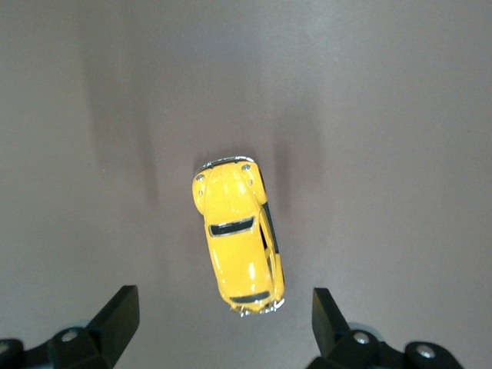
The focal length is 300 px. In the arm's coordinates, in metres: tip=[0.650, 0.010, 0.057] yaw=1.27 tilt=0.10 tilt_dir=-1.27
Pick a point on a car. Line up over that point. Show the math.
Car: pixel (237, 241)
Going straight down, the gripper lands at: (233, 274)
Offset right in the image ≈ 0.003 m
Offset up in the image ≈ 0.021 m
Image right, in the arm's axes = (cos(yaw), sin(yaw)) = (cos(1.27), sin(1.27)) = (0.296, 0.955)
Image up, in the arm's axes = (-sin(yaw), cos(yaw)) = (-0.955, 0.296)
Move = offset right × image right + offset up × image up = 0.003 × (0.296, 0.955) + 0.021 × (-0.955, 0.296) = (-0.019, 0.009) m
New position = tip + move = (0.650, 0.010) + (-0.019, 0.009) = (0.631, 0.019) m
Length of the move = √((-0.019)² + 0.009²) = 0.021 m
Lined up already (within 0.02 m)? 0.021 ≥ 0.02, so no
